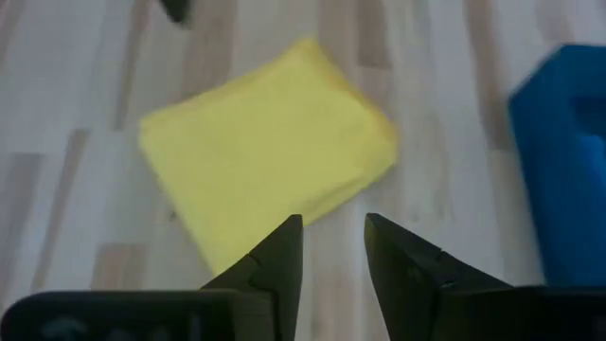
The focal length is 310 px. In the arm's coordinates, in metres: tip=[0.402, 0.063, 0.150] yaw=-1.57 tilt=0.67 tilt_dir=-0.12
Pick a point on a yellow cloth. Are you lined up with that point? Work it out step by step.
Yellow cloth: pixel (270, 148)
Where the gripper would land, going straight down: (295, 249)
Gap right in the picture ≈ -0.024 m
Gap up in the picture ≈ 0.091 m
Picture right, in the arm's axes = (cos(yaw), sin(yaw)) = (cos(-1.57), sin(-1.57)) = (0.001, -1.000)
Picture up, in the arm's axes = (-sin(yaw), cos(yaw)) = (1.000, 0.001)
Move = gap right × picture right + gap up × picture up = -0.024 × (0.001, -1.000) + 0.091 × (1.000, 0.001) = (0.091, 0.024) m
Target = tip + move = (0.402, 0.063) + (0.091, 0.024) = (0.493, 0.087) m
Length of the move = √(0.091² + 0.024²) = 0.094 m
Lined up (within 0.02 m)? 0.094 ≥ 0.02, so no
